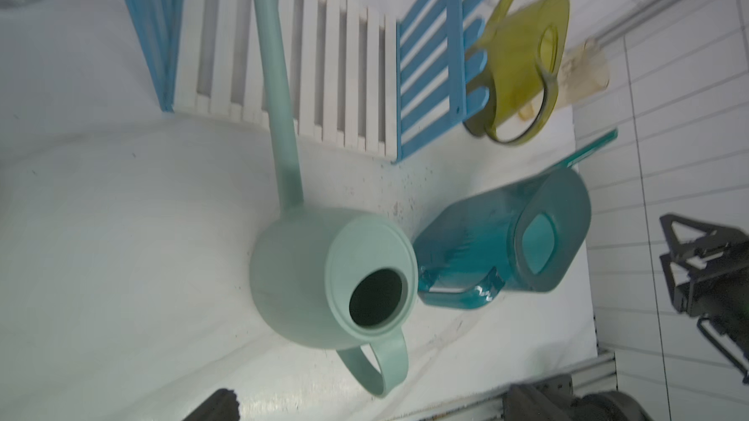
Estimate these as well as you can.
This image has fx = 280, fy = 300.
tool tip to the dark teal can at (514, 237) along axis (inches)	7.2
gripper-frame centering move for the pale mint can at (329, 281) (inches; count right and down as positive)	[-0.8, 0.9]
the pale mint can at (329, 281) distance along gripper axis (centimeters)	9.3
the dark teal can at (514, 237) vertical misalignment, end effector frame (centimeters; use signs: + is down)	3.8
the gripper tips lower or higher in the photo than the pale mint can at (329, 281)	lower
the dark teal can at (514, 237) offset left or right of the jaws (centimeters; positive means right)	15.1
